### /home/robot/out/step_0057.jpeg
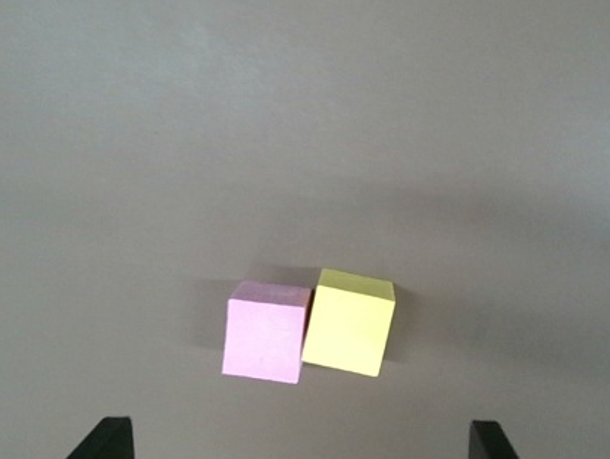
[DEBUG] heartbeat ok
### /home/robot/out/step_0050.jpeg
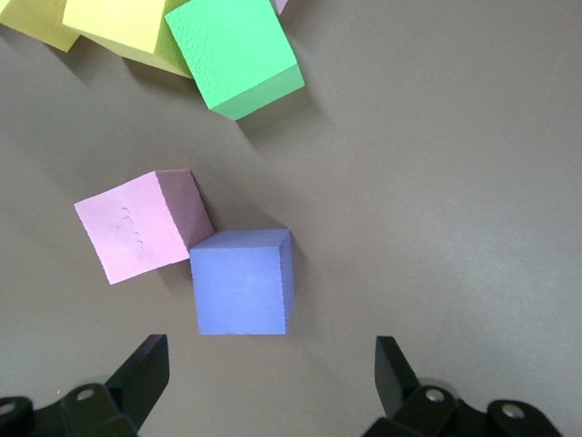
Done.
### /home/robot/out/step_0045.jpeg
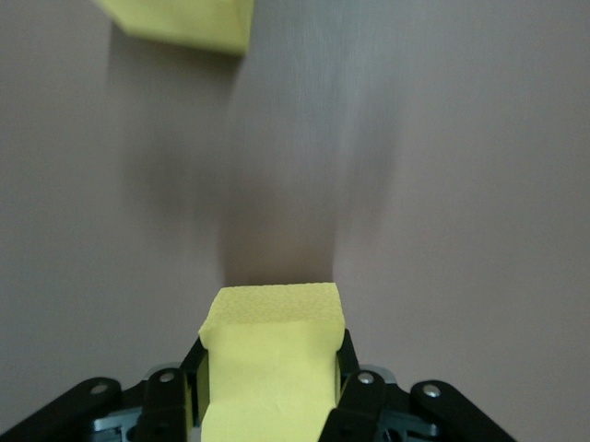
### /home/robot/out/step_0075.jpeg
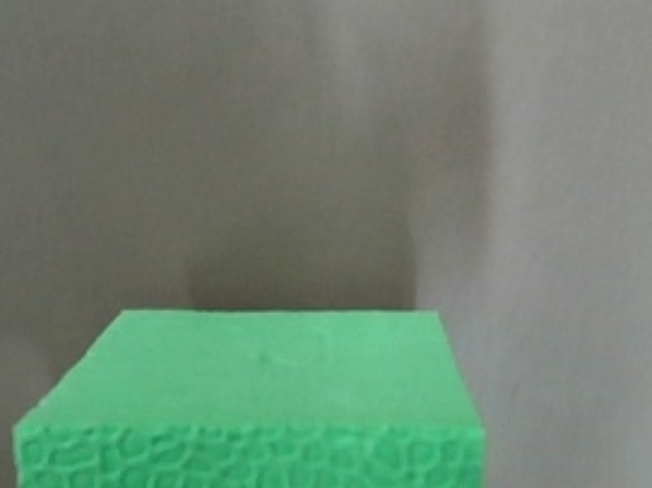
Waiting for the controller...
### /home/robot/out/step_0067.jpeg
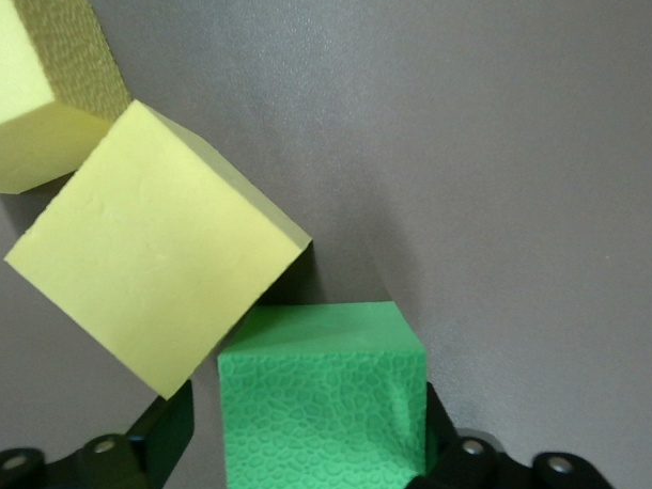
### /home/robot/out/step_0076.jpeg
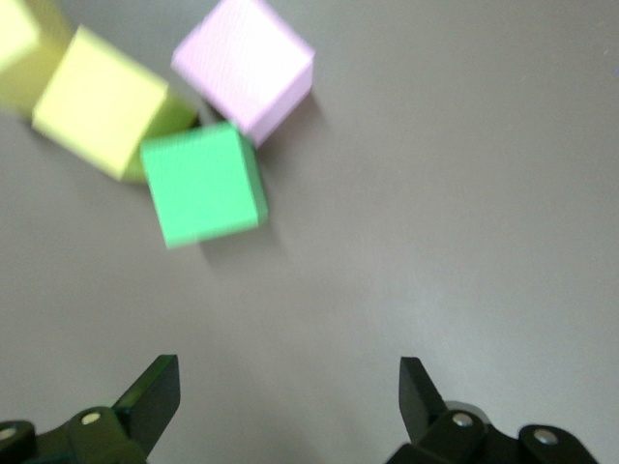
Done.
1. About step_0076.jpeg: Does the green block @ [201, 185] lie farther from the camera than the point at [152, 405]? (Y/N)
Y
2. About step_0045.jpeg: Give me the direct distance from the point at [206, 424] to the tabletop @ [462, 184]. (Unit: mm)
172
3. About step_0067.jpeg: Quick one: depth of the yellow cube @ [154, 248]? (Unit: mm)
116
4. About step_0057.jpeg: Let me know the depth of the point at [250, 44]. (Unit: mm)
459
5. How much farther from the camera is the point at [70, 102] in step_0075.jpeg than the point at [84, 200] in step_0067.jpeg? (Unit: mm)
59
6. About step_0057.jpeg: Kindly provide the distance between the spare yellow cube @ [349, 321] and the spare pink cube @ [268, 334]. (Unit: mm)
63
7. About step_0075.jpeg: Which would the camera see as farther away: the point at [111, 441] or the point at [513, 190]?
point at [513, 190]
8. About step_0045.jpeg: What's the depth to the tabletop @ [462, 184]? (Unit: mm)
198
